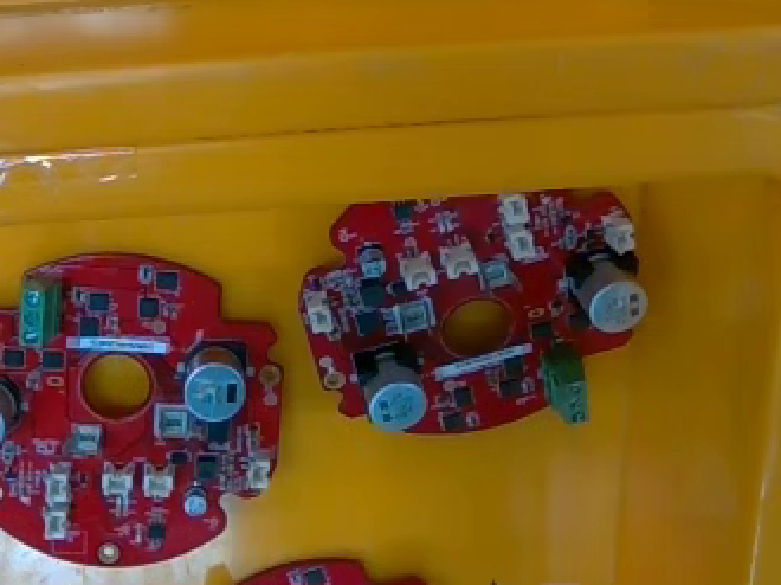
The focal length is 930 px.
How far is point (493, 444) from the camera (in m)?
0.278
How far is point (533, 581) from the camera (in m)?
0.295
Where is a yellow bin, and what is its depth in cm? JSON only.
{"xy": [696, 491], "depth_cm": 23.8}
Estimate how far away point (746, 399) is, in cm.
21.2
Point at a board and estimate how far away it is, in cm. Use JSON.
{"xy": [60, 474], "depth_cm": 25.8}
